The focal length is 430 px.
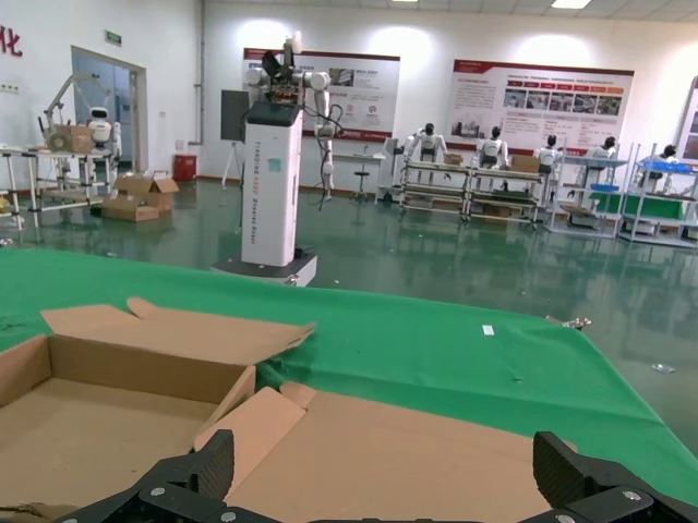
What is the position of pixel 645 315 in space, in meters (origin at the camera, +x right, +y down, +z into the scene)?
(2.147, 0.376, 3.091)

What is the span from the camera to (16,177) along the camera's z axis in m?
4.211

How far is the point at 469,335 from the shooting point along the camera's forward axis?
680 millimetres

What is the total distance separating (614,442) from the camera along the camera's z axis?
0.449m

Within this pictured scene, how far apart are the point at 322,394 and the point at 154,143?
661.8 cm

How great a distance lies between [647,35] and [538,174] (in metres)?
2.462

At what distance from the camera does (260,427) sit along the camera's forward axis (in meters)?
0.382

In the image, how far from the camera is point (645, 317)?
9.990 feet

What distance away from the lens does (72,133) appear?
4121 millimetres

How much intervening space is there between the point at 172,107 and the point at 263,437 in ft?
22.955

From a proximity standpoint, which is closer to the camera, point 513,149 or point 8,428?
point 8,428

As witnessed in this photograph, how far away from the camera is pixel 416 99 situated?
251.77 inches

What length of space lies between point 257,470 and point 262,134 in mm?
2316

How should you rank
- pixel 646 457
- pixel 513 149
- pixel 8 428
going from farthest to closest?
pixel 513 149 > pixel 646 457 > pixel 8 428

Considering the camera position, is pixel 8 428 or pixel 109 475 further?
pixel 8 428

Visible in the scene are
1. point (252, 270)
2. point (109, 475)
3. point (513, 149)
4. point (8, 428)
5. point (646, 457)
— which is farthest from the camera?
point (513, 149)

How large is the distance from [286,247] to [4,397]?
222.0 cm

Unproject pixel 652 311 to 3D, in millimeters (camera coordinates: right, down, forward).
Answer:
(2263, 354, 3175)

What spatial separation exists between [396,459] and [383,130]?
21.504 feet

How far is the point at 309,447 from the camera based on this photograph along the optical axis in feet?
1.276

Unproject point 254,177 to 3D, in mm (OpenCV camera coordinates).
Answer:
(-564, -508, 2491)

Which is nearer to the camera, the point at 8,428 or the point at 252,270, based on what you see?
the point at 8,428

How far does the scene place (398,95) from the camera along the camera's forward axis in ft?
21.063
